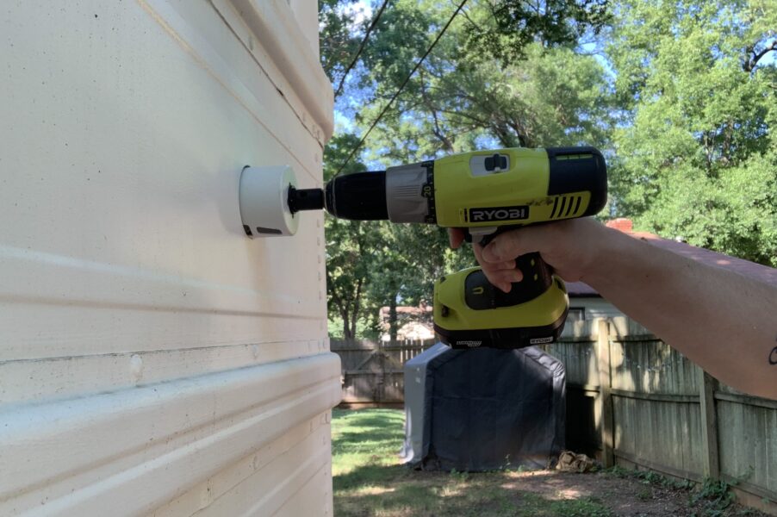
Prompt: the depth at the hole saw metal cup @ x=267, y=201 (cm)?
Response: about 78.6 centimeters

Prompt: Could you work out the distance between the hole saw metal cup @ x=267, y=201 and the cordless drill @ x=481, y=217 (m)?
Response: about 0.187 meters

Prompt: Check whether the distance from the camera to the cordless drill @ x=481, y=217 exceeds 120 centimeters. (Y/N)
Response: N

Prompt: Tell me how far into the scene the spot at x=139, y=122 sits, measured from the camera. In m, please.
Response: about 0.697 meters

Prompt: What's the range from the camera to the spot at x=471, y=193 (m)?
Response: about 0.807 meters

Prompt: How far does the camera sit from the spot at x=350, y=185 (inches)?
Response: about 32.3 inches

